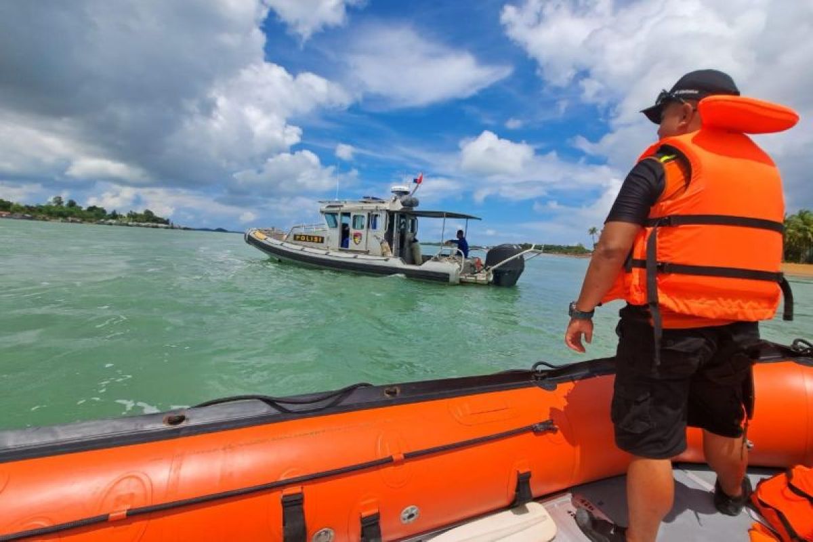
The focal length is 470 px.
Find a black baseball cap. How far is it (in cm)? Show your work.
Pixel: (692, 90)
Endpoints: (641, 110), (730, 76)
Size in pixels = sqrt((730 - 641)^2 + (110 - 76)^2) = 95 px
True size ≈ 26.4 cm
Depth = focal length * true size / size in pixels = 470 * 26.4 / 95 = 130.6 cm
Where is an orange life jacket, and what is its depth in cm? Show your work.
Pixel: (715, 223)
Endpoints: (656, 339), (751, 98)
Size in pixels = sqrt((751 - 656)^2 + (339 - 98)^2) = 259 px
True size ≈ 68.9 cm
Depth = focal length * true size / size in pixels = 470 * 68.9 / 259 = 125.0 cm
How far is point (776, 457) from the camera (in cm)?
158.7
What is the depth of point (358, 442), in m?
1.346
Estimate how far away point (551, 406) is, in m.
1.513
